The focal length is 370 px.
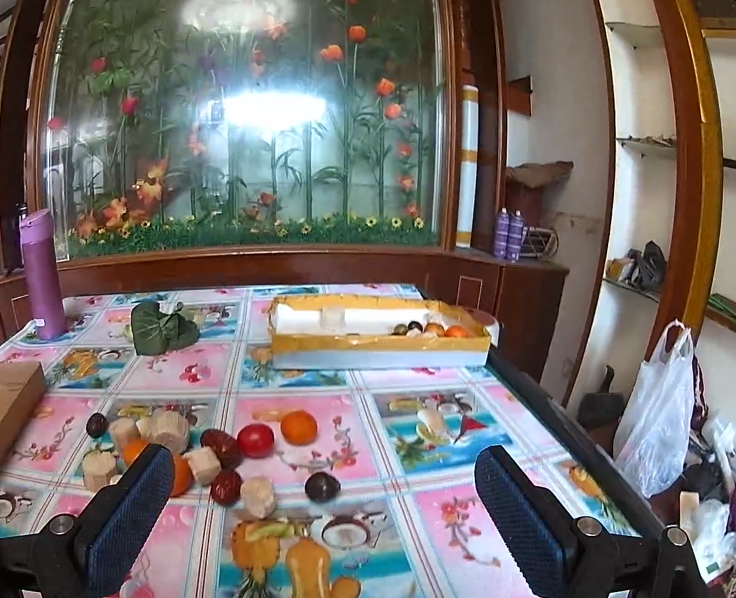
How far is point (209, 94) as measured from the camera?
46.35 inches

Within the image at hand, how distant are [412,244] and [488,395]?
3.927 ft

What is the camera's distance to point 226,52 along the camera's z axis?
1.132m

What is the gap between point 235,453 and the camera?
0.260 m

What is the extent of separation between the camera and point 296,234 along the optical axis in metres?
1.428

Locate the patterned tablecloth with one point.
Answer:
(453, 531)

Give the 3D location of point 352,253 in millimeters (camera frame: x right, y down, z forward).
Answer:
(-59, -181, 1430)

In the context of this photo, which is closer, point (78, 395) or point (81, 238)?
point (78, 395)

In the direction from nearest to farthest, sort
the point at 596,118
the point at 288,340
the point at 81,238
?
1. the point at 288,340
2. the point at 81,238
3. the point at 596,118

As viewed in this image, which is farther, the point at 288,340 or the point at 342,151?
the point at 342,151

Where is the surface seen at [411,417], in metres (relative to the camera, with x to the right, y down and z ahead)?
(0.047, 0.120, 0.358)

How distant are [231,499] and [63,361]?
0.381m

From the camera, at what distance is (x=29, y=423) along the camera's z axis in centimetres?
24.5

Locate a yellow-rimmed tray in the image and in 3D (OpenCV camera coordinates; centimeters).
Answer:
(376,341), at (1.1, 5.0, 43.1)

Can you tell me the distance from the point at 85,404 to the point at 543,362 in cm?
186.4

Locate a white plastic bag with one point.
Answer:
[655, 407]

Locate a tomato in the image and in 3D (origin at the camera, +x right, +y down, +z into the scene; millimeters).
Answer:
(256, 441), at (-91, 116, 272)

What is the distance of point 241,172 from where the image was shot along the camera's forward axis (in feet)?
4.375

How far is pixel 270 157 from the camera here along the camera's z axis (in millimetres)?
1349

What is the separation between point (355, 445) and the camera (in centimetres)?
30.8

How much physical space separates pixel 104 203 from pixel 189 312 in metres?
1.051
